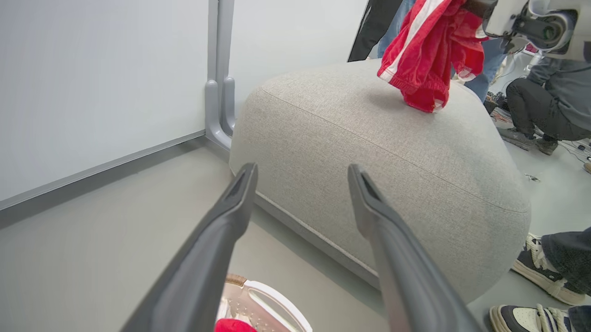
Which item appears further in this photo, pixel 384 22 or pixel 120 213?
pixel 384 22

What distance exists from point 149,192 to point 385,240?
2.077 ft

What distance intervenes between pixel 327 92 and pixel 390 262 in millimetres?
403

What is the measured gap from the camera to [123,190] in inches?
21.52

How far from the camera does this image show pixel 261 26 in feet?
2.308

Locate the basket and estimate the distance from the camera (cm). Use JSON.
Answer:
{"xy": [273, 304], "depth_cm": 29.7}

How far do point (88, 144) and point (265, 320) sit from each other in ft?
1.618

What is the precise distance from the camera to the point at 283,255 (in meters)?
0.516

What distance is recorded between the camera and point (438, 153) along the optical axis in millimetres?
347

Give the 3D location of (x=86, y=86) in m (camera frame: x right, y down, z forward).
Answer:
(-0.396, -0.135, 0.408)

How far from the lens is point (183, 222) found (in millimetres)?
519

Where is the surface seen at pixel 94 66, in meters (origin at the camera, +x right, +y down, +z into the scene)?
(-0.377, -0.172, 0.404)

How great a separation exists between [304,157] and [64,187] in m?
0.582

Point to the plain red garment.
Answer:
(233,326)

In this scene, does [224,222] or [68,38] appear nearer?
[224,222]

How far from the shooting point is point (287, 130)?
406 mm

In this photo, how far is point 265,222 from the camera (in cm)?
57.8

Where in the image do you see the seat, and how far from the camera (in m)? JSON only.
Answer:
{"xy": [370, 138], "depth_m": 0.364}

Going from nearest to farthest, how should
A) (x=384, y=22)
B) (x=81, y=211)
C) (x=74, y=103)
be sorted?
(x=74, y=103), (x=81, y=211), (x=384, y=22)

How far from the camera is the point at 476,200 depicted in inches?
12.24
